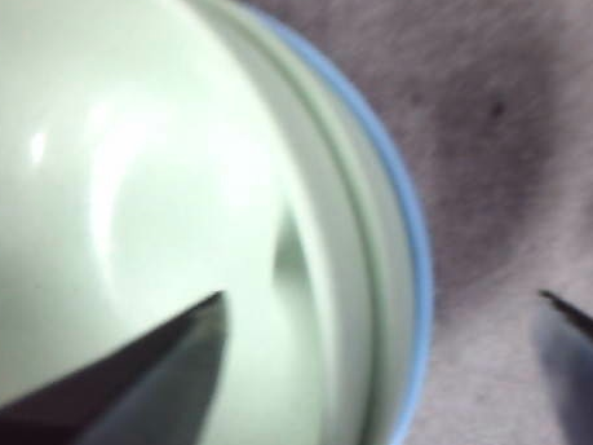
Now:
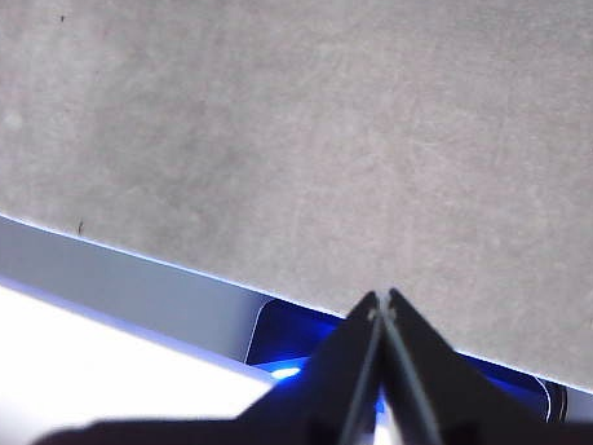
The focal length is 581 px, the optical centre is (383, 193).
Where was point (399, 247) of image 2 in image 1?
out of view
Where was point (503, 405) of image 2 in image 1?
on the gripper
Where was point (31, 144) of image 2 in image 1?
out of view
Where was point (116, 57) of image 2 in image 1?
out of view
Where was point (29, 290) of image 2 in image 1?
out of view
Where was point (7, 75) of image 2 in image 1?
out of view
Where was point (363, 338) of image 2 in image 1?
on the gripper
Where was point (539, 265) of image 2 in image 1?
out of view
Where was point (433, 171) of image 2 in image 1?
out of view
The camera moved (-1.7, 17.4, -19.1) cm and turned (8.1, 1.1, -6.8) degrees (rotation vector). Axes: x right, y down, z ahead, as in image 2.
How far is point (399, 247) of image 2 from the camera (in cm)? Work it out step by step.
Match in image 1: out of view, so can't triangulate
Depth by eye ≈ 34.8 cm
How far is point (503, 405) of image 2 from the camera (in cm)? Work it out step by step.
Match in image 1: it moves with the camera, so can't triangulate
Depth by eye ≈ 8.4 cm
